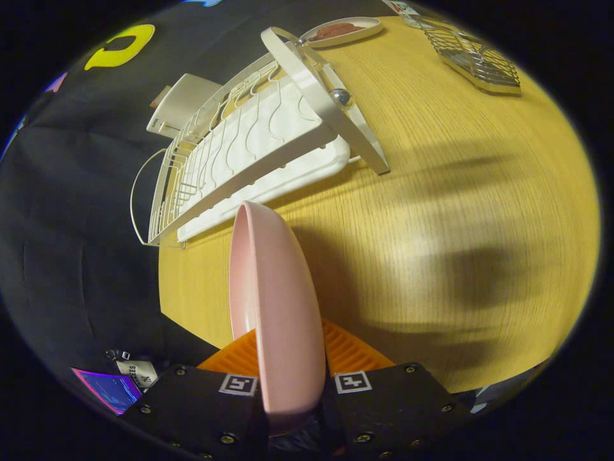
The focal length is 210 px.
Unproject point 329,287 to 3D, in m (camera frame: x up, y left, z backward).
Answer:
(-0.056, -0.020, -0.173)

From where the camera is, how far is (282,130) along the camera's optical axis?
0.23 meters

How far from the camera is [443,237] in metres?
0.12

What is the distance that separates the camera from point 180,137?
0.35 m

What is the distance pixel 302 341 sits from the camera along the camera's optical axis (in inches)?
2.80

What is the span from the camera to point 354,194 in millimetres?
174

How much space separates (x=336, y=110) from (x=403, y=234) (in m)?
0.11

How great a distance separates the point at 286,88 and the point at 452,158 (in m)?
0.27

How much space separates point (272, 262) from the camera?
0.09m

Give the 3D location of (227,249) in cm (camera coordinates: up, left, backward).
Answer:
(-2.9, 10.8, -27.0)

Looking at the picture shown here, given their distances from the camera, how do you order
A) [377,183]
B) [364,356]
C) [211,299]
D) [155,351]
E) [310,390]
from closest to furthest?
[310,390]
[364,356]
[377,183]
[211,299]
[155,351]

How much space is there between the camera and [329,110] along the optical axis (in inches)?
3.34

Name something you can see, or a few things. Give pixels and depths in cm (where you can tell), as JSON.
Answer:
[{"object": "white oval dish", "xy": [343, 31]}, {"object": "pink plate", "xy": [274, 301], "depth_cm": 7.6}, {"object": "wire basket", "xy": [473, 54]}, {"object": "wooden table", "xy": [456, 211], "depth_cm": 11.9}, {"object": "white wire dish rack", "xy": [253, 148]}, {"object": "white box", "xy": [179, 105], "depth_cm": 31.0}]

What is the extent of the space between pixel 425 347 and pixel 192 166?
506 millimetres

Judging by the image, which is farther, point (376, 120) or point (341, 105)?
point (376, 120)

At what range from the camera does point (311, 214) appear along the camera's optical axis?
199mm

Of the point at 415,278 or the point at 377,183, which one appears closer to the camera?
the point at 415,278

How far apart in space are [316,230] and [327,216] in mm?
18
